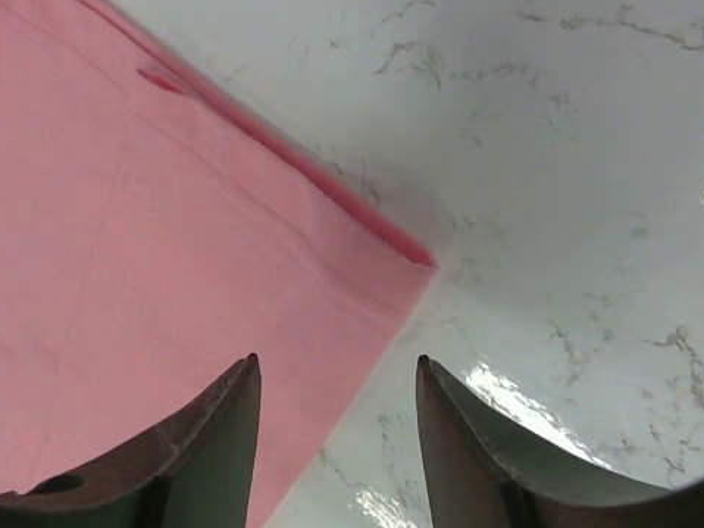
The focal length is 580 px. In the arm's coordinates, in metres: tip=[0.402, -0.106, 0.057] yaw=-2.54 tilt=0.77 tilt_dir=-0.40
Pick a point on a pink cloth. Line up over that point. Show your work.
Pink cloth: at (97, 233)
Where the gripper would land: (400, 329)
Error right in the picture ≈ -0.136 m
Error up in the picture ≈ 0.025 m
Picture right, in the arm's axes = (cos(yaw), sin(yaw)) = (cos(-2.54), sin(-2.54)) = (-0.824, -0.566)
Picture up, in the arm's axes = (-sin(yaw), cos(yaw)) = (0.566, -0.824)
Move = error right × picture right + error up × picture up = -0.136 × (-0.824, -0.566) + 0.025 × (0.566, -0.824) = (0.126, 0.056) m
Target = tip + move = (0.402, -0.106) + (0.126, 0.056) = (0.528, -0.050) m
Distance to move = √(0.126² + 0.056²) = 0.138 m
Lined up already (within 0.02 m)? 0.138 ≥ 0.02, so no
